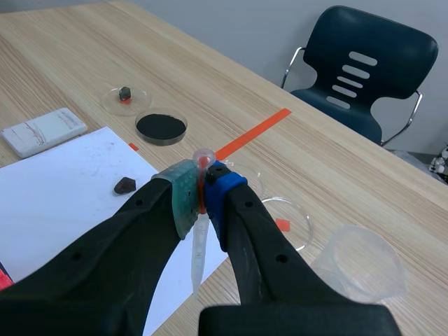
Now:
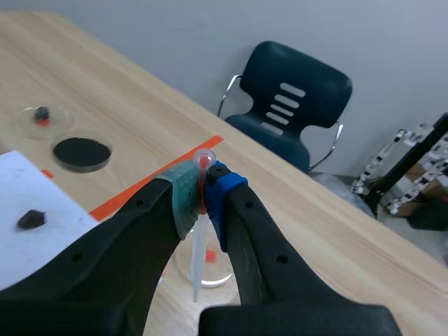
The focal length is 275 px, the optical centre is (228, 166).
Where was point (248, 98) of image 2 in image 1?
[312, 71]
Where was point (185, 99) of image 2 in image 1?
[251, 74]
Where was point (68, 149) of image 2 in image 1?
[149, 124]
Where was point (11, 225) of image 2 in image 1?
[110, 190]
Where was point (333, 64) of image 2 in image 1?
[413, 25]
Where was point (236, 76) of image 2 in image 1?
[300, 48]
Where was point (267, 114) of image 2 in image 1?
[333, 87]
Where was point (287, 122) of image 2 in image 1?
[355, 94]
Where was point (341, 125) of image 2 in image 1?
[420, 95]
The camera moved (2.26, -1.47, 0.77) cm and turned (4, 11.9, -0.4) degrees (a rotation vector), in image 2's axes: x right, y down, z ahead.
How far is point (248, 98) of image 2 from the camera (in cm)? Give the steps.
Match in image 1: (312, 71)
Lens distortion: small
Corrected for the turn = (312, 71) rotated by (-4, -11.9, 0.4) degrees = (252, 96)
Shift in x = 252 − 248 = 4 px, too small to triangulate
Depth by eye ≈ 129.6 cm
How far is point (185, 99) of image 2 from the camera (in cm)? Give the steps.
Match in image 1: (251, 74)
Lens distortion: small
Corrected for the turn = (251, 74) rotated by (-4, -11.9, 0.4) degrees = (194, 95)
Shift in x = 194 − 185 = 9 px, too small to triangulate
Depth by eye ≈ 68.1 cm
